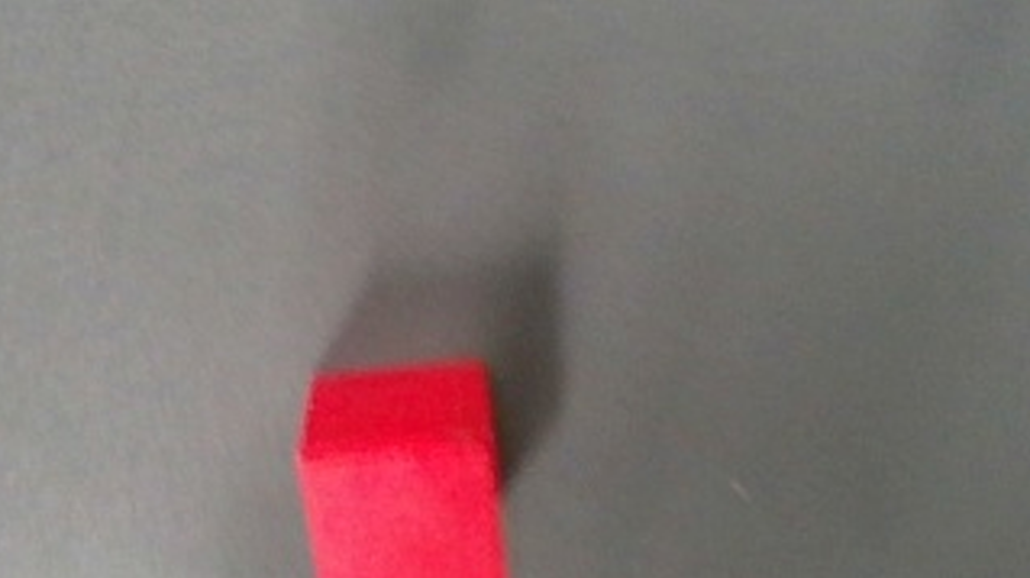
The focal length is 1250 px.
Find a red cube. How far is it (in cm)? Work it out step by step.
Position in the image: (395, 440)
Endpoints: (304, 499), (497, 481)
Size in pixels = √((497 - 304)² + (499 - 481)²) = 194 px
Physical size ≈ 3.4 cm
Distance = focal length × physical size / size in pixels = 1250 × 3.4 / 194 = 21.9 cm
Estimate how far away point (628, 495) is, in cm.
26.3
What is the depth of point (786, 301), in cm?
24.5
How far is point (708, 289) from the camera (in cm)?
24.4
